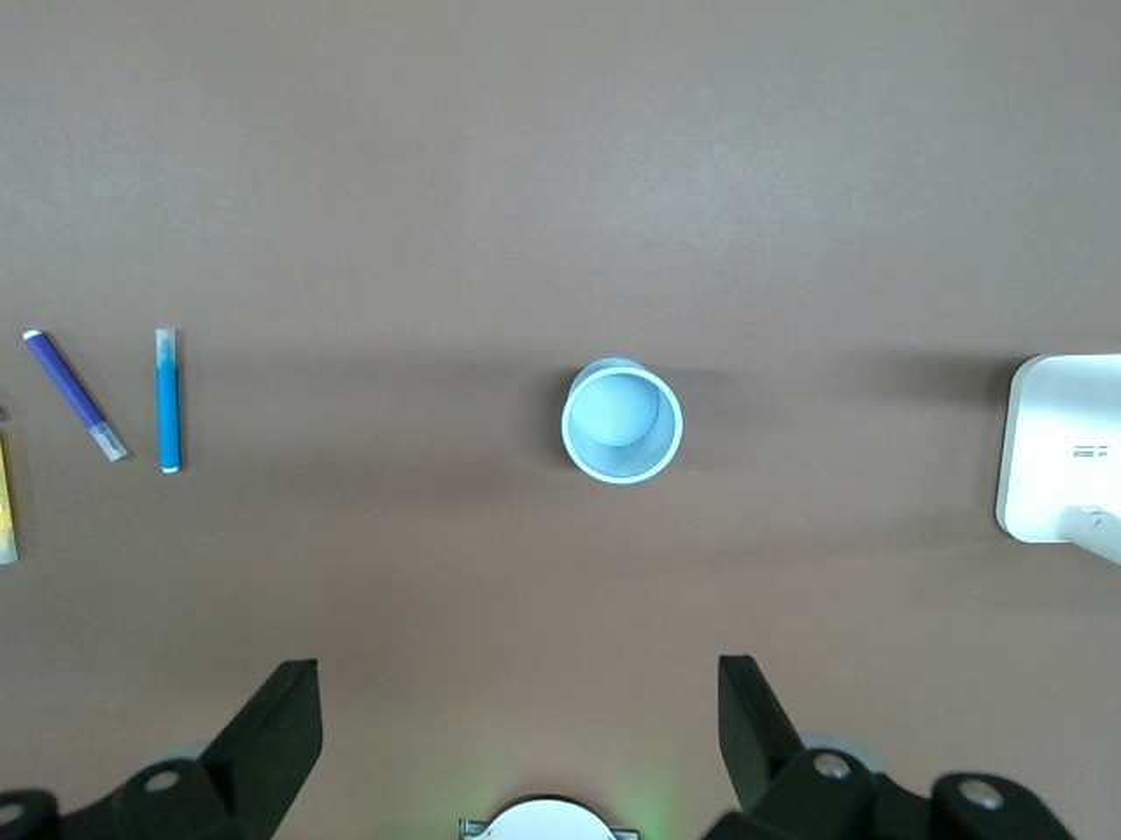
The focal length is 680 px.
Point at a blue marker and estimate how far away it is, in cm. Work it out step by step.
Pixel: (37, 342)
Edges: (30, 331), (119, 457)
Span in pixels = sqrt((119 - 30)^2 + (457 - 331)^2) = 154 px
Physical span: about 13.1 cm
Depth = focal length * physical span / span in pixels = 680 * 13.1 / 154 = 57.8 cm
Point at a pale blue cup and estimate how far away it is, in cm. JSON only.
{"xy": [620, 420], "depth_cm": 59.5}
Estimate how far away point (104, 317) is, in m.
0.596
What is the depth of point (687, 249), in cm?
56.7
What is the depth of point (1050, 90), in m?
0.531
